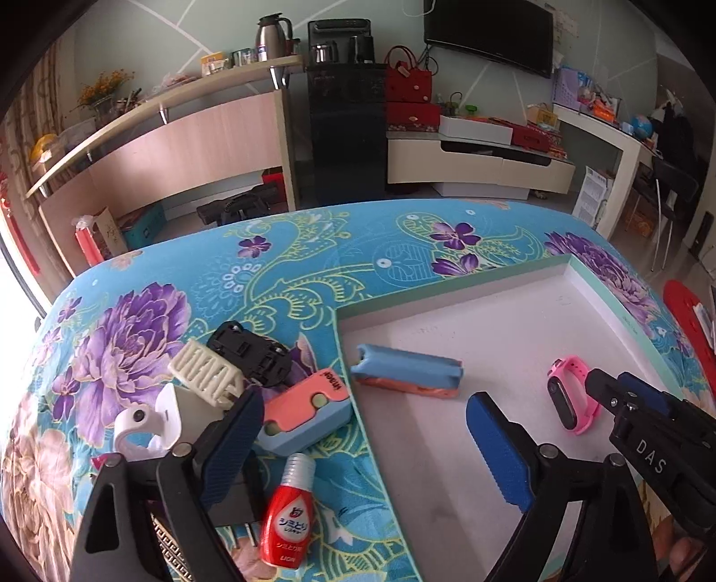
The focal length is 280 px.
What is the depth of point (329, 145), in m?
1.005
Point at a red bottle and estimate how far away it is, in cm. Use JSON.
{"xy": [286, 515], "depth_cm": 11.9}
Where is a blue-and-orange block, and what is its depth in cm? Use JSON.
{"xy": [407, 371], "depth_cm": 16.1}
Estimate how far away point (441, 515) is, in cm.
13.0
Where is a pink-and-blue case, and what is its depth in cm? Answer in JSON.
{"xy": [304, 416], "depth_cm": 16.5}
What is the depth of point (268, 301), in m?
0.253
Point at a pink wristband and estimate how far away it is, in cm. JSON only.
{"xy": [570, 394], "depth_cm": 15.3}
